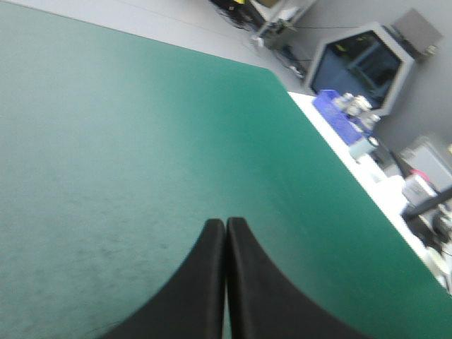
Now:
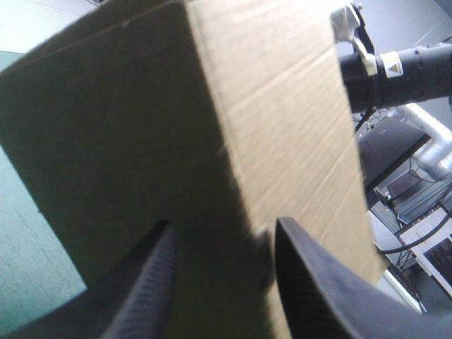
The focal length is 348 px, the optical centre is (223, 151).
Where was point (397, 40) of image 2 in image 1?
out of view
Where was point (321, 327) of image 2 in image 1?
on the gripper
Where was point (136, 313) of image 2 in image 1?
on the gripper
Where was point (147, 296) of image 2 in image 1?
on the gripper
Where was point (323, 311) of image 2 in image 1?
on the gripper
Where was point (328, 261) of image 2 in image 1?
on the gripper
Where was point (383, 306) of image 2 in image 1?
on the gripper
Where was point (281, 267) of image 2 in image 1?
on the gripper
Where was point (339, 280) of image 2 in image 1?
on the gripper
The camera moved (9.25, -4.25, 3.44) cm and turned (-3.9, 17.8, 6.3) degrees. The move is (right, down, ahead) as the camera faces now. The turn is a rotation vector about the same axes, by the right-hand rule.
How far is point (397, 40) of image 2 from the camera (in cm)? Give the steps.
Match in image 1: out of view, so can't triangulate
Depth: about 275.3 cm
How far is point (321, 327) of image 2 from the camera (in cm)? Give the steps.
Match in image 1: it moves with the camera, so can't triangulate
Depth: about 7.2 cm
